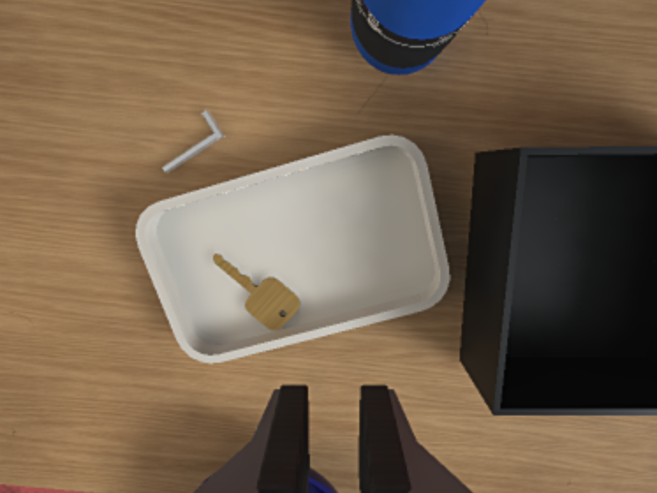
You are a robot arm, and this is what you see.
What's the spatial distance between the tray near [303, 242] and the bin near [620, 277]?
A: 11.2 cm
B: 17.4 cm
B: 17.4 cm
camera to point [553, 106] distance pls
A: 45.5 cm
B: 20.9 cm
B: 20.9 cm
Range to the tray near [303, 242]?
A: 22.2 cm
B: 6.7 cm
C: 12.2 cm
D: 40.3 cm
A: 22.2 cm
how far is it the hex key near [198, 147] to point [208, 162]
0.9 cm
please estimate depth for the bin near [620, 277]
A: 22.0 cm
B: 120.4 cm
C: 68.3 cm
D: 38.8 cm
A: 22.0 cm
